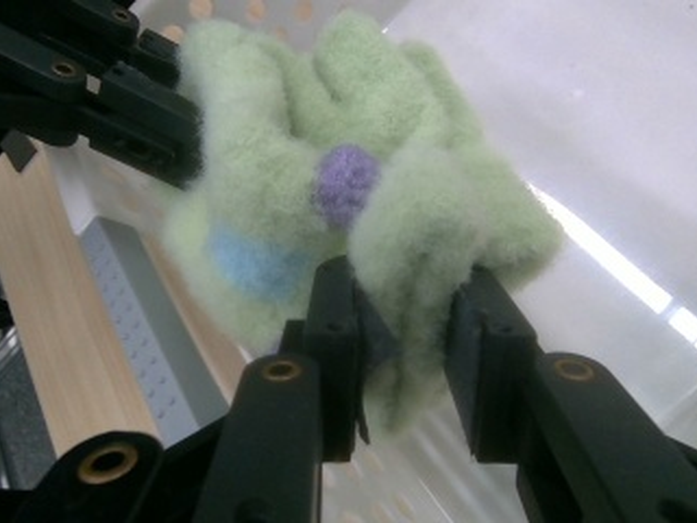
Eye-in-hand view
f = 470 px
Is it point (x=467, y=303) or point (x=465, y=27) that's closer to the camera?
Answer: point (x=467, y=303)
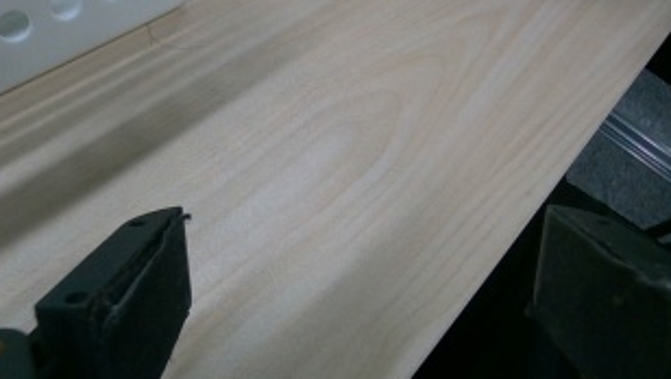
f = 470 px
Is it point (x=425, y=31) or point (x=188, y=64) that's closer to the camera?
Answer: point (x=188, y=64)
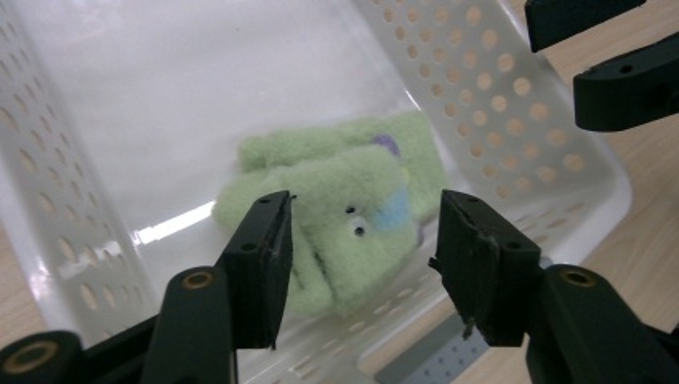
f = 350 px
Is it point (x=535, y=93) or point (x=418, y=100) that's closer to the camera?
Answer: point (x=535, y=93)
